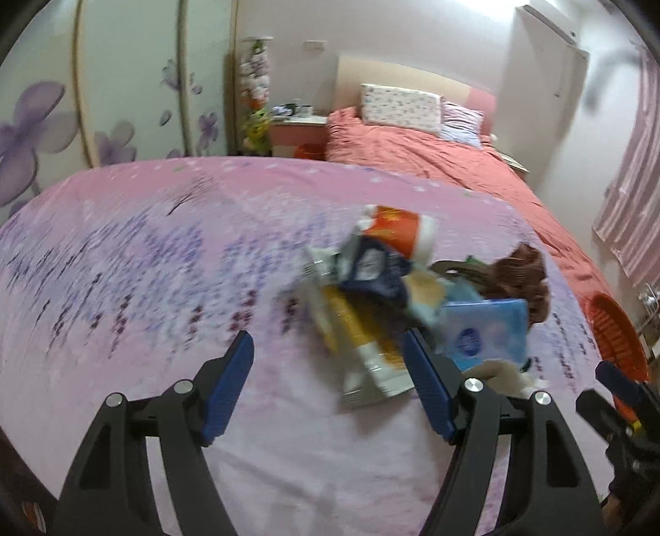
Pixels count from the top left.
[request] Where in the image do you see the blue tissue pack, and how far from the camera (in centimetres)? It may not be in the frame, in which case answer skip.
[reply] <483, 334>, 16.4 centimeters
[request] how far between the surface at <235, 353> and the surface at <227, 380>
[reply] about 1.3 centimeters
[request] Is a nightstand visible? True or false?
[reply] true
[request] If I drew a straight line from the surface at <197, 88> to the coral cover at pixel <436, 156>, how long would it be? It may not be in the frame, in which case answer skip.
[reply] about 157.0 centimeters
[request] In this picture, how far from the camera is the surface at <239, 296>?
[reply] about 22.2 centimeters
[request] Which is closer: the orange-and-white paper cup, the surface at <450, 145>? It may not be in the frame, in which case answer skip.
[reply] the orange-and-white paper cup
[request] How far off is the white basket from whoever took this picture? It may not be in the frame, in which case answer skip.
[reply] skip
